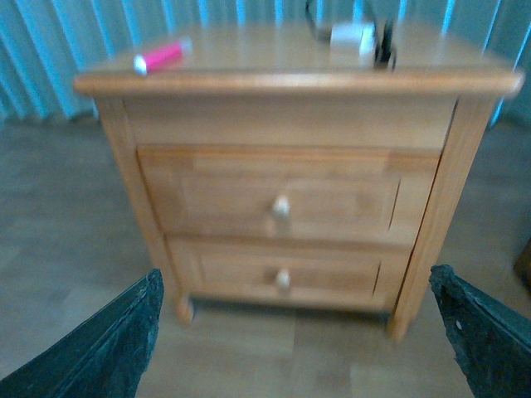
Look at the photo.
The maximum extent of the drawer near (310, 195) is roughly 37.4cm.
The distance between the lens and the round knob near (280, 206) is 44.3cm.
